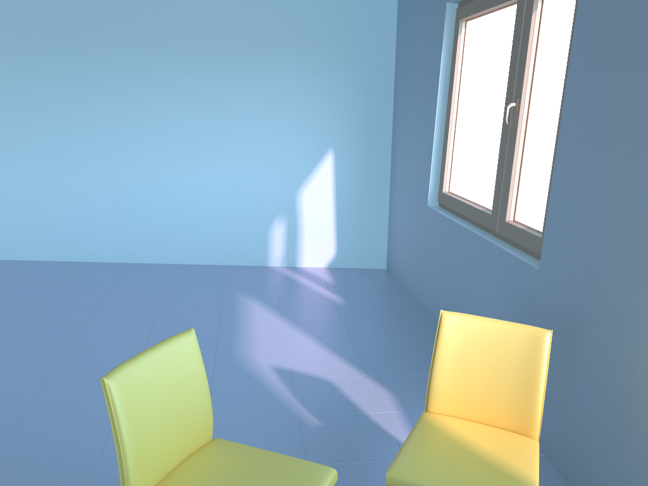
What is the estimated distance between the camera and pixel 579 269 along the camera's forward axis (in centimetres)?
205

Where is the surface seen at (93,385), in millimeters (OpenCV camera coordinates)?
(-1083, 669, 2641)

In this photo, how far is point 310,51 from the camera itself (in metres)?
4.50

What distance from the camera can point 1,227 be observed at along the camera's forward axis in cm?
444

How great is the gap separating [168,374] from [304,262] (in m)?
3.26

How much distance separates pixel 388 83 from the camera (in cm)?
462

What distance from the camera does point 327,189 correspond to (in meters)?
4.64

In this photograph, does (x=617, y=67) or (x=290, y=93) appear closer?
(x=617, y=67)

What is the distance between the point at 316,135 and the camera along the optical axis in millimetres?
4580

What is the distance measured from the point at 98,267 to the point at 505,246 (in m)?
3.17

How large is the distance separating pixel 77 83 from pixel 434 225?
2.90m

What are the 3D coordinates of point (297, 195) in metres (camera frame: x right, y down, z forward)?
(-0.22, -0.39, 4.61)

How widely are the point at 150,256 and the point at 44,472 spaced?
271cm

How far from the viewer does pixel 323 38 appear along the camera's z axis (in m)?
4.50

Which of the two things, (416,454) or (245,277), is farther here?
(245,277)

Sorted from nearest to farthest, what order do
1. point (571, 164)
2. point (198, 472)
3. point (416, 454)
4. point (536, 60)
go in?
1. point (198, 472)
2. point (416, 454)
3. point (571, 164)
4. point (536, 60)

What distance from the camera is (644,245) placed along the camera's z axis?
1.72 meters

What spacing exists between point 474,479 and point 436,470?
0.10 meters

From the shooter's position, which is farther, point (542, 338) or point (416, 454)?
point (542, 338)

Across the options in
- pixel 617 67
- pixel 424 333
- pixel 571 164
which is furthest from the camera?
pixel 424 333

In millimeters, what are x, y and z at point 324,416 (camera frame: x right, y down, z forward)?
(1, 763, 2475)

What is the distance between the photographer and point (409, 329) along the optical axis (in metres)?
3.50

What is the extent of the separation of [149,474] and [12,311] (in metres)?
2.57
